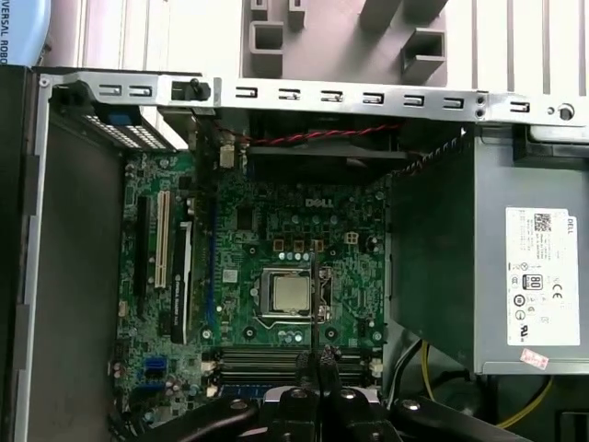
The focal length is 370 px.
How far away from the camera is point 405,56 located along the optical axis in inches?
13.85

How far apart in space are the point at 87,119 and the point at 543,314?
0.314 m

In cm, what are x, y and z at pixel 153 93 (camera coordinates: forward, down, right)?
(18.5, -6.8, -7.1)

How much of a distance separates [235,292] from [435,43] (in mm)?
294

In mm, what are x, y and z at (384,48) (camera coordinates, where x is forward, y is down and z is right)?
(361, -177, 91)

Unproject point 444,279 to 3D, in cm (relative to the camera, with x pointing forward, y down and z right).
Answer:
(24.1, 3.5, 10.1)

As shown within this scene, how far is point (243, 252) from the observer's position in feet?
1.115

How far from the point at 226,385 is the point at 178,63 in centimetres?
30.8

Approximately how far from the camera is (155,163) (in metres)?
0.340

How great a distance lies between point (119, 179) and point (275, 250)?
15.7 centimetres

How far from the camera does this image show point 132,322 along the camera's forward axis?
0.329 metres

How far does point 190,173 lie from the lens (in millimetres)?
341

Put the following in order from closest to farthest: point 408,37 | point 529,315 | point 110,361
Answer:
1. point 529,315
2. point 110,361
3. point 408,37

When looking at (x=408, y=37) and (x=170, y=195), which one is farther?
(x=408, y=37)

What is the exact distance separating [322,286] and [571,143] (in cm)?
21.4

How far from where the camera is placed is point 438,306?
0.819 ft

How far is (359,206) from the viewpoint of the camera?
347 millimetres

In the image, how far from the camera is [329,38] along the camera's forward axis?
0.359 m

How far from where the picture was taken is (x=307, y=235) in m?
0.344

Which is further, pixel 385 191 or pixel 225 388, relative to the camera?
pixel 385 191

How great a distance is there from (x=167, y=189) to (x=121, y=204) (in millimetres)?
44

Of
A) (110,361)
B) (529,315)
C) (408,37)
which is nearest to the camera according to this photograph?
(529,315)

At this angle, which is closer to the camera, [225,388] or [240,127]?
[240,127]
